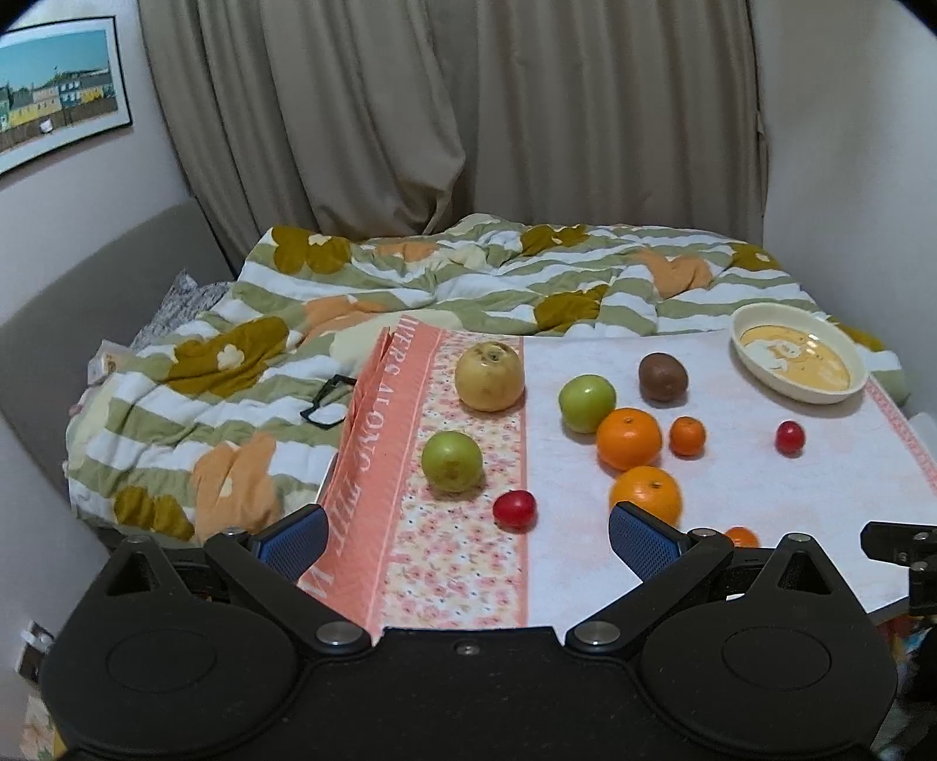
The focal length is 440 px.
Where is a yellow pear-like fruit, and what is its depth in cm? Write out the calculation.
Location: (489, 376)
Endpoints: (485, 340), (493, 412)
Size in pixels = sqrt((493 - 485)^2 + (412 - 340)^2) = 72 px
True size: about 7.3 cm
Depth = focal length * true size / size in pixels = 440 * 7.3 / 72 = 44.6 cm
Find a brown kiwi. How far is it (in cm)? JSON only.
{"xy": [662, 376], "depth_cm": 40.6}
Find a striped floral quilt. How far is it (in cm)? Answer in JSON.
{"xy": [409, 281], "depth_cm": 109.5}
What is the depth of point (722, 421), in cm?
39.2
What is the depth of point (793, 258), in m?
1.09
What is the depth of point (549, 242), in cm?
126.4
